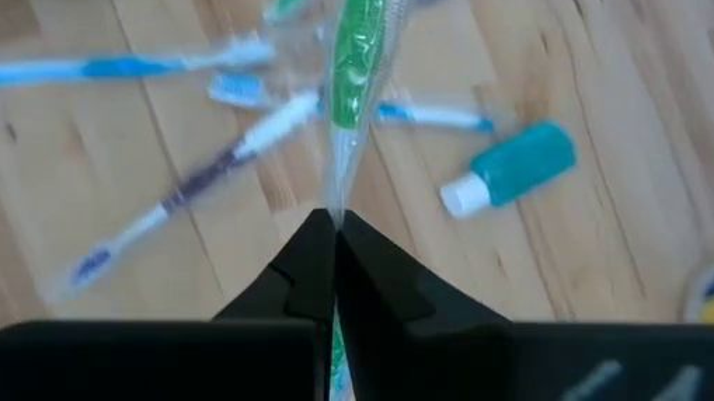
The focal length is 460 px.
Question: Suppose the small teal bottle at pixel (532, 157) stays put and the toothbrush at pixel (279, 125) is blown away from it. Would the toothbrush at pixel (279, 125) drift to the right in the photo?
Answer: no

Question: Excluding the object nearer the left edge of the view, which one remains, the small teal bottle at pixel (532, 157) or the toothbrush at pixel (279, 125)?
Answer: the small teal bottle

